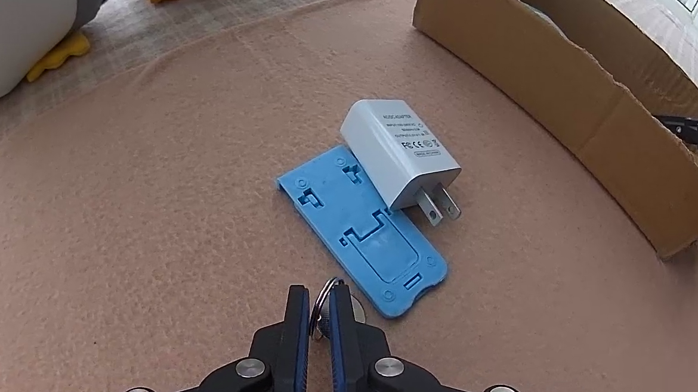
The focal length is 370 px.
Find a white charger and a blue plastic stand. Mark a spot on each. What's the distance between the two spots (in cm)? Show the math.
White charger: pixel (401, 154), depth ≈ 14.0 cm
Blue plastic stand: pixel (363, 229), depth ≈ 14.7 cm
Offset across the image ≈ 3.3 cm
Depth offset = 14.7 − 14.0 = 0.7 cm
Total distance = √(offset across the image² + depth offset²) = √(3.3² + 0.7²) = 3.4 cm
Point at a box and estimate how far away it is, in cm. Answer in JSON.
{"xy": [565, 86], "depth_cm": 16.6}
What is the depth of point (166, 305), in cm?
12.8
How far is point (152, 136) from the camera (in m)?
0.171
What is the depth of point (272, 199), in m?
0.157
